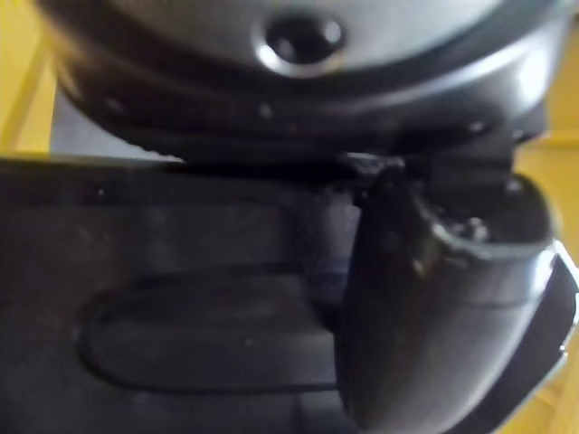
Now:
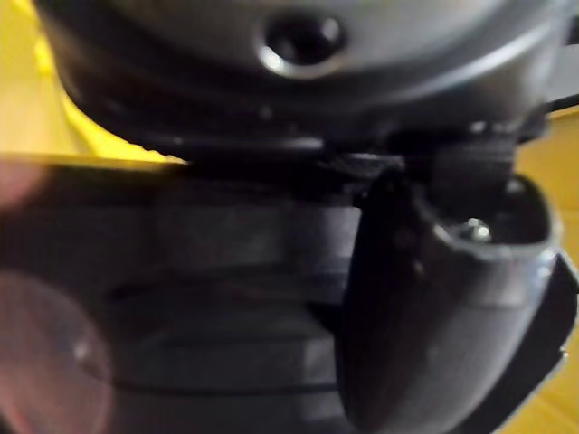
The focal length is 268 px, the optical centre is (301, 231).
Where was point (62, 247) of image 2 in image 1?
moved
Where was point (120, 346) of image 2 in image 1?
moved
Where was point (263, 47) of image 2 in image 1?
moved
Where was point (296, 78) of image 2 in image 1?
moved
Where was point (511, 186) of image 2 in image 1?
on the gripper
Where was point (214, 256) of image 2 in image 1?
moved
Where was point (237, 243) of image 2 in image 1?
moved
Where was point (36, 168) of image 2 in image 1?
moved
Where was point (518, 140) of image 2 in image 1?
on the gripper
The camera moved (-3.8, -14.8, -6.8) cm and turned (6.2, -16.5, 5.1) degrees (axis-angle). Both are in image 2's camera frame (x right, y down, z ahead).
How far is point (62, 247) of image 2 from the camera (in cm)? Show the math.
Same point in image 1: it moved, so can't triangulate
Depth by eye ≈ 7.5 cm
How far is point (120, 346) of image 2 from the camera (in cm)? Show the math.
Same point in image 1: it moved, so can't triangulate
Depth by eye ≈ 8.4 cm
